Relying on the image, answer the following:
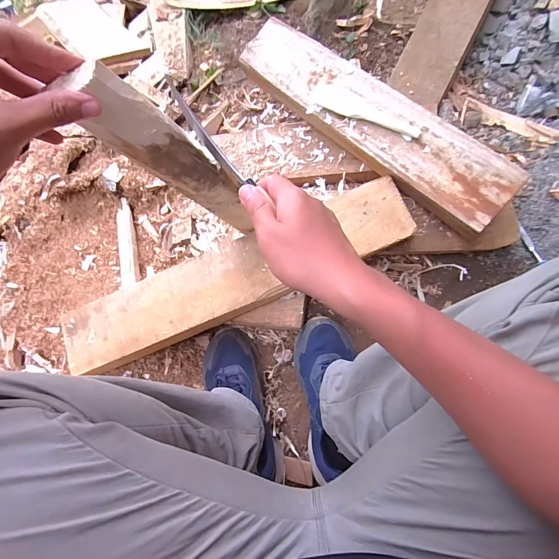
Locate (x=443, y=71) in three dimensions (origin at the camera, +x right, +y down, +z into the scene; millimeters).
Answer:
(325, -413, 669)

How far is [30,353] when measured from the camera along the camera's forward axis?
660mm

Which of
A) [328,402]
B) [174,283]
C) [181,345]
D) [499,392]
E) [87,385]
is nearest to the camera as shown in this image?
[499,392]

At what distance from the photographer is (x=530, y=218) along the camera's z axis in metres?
0.597

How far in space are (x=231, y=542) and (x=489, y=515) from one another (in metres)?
0.237

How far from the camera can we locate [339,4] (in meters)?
0.782

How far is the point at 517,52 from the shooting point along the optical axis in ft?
2.260

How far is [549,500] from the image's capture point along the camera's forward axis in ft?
0.733

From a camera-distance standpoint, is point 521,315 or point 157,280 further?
point 157,280

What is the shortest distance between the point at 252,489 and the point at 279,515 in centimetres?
4.1

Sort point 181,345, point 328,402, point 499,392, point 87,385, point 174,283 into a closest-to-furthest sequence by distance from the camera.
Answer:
point 499,392 → point 87,385 → point 328,402 → point 174,283 → point 181,345

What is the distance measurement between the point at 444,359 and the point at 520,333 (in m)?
0.106

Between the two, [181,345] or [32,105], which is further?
[181,345]

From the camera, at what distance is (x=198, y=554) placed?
30.3cm

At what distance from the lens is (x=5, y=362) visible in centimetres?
66.7

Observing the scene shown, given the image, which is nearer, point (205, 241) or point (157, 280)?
point (157, 280)

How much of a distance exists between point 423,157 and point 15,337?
0.822 meters

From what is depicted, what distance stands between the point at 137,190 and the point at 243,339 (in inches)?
15.59

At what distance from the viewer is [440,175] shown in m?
0.532

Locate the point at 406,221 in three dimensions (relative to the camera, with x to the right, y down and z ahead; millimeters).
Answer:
(206, -94, 546)

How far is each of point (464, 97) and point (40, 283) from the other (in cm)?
96.3

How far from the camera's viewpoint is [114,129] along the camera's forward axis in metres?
0.284

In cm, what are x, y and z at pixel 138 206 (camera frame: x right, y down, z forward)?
(-31.3, -16.1, 75.2)
